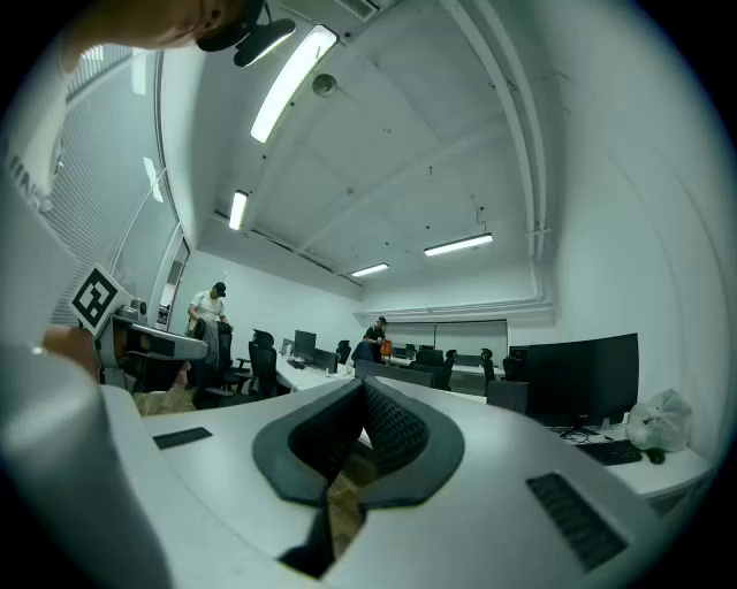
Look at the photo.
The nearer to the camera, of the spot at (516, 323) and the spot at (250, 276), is the spot at (516, 323).
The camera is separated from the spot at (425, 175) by 2.19 metres.
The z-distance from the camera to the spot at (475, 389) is 3.11 metres.
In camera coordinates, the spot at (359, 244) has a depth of 4.18 metres.
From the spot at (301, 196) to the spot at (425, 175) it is 2.21 metres.
